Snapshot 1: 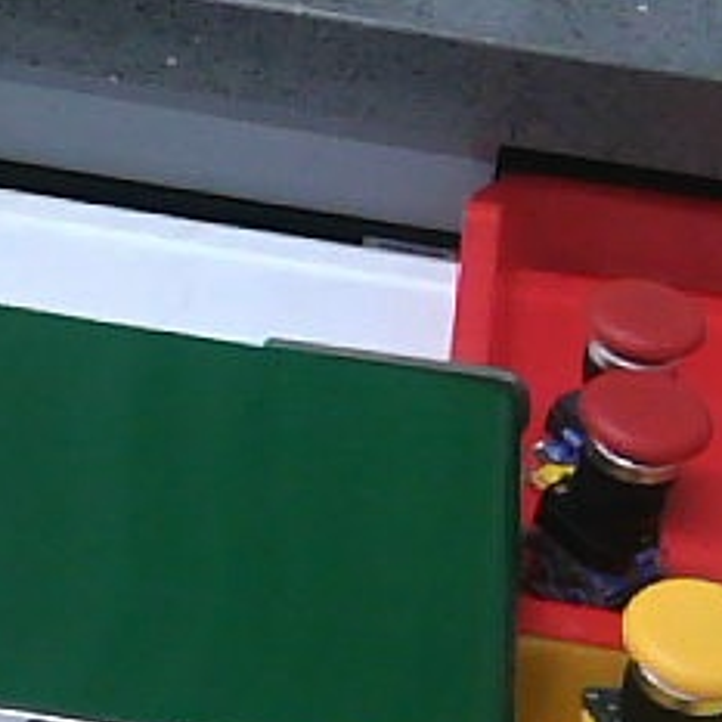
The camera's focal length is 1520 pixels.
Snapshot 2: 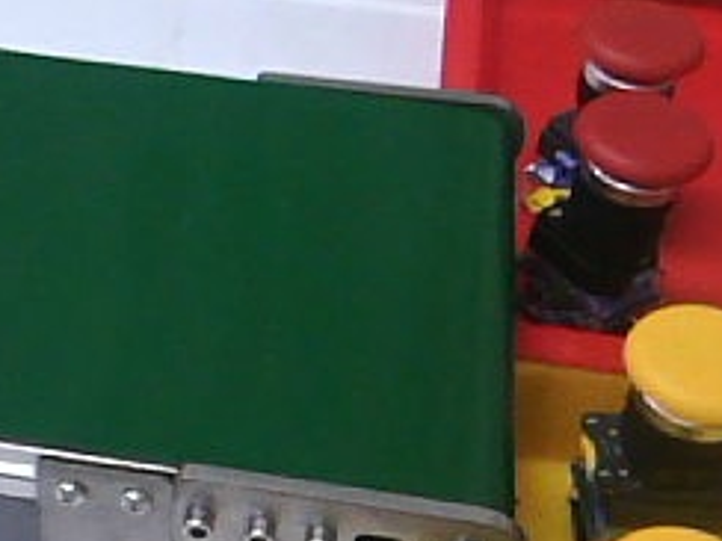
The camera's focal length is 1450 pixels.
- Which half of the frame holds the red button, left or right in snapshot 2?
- Right.
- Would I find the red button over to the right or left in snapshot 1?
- Right.
